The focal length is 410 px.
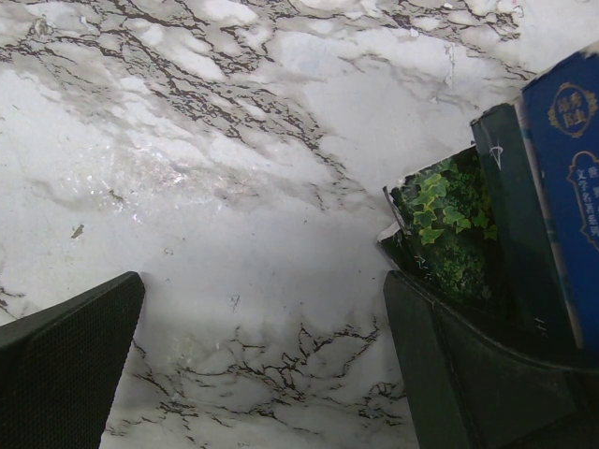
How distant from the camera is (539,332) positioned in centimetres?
11.6

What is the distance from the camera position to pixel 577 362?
6.7 cm

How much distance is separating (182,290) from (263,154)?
60 mm

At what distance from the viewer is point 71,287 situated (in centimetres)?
14.8

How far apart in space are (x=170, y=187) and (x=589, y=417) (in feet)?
0.448

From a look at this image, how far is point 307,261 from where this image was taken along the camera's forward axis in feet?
0.514

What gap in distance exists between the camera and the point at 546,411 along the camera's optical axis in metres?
0.062

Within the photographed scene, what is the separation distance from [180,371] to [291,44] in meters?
0.133

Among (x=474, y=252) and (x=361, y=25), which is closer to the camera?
(x=474, y=252)

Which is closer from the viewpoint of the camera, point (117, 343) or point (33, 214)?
point (117, 343)

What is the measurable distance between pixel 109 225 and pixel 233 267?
0.050 m

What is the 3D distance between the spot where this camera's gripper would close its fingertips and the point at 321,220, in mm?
32

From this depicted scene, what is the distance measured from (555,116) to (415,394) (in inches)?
3.23

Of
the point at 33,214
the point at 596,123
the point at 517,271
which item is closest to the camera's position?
the point at 596,123

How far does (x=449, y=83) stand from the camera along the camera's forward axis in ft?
0.533

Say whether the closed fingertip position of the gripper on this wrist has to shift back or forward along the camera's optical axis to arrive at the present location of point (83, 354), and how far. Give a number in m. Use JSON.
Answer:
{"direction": "back", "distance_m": 0.048}

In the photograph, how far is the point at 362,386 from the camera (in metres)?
0.158

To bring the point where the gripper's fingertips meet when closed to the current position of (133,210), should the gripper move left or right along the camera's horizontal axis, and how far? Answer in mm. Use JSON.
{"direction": "left", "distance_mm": 49}

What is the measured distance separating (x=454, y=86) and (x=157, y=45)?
0.382 ft

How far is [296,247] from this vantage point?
15.6 cm

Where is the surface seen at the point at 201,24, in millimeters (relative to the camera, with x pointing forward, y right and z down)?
(154, -37, -76)

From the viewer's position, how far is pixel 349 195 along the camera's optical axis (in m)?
0.158

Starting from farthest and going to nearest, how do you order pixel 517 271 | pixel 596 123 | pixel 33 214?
1. pixel 33 214
2. pixel 517 271
3. pixel 596 123

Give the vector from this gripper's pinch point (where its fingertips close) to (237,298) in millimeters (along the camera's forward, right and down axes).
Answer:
(6, -10, 8)

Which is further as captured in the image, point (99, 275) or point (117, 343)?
point (99, 275)

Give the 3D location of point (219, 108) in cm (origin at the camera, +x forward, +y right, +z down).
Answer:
(15.4, -3.1, -4.4)

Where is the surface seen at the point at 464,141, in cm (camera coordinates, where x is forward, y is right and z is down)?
(16.3, 6.5, -3.3)
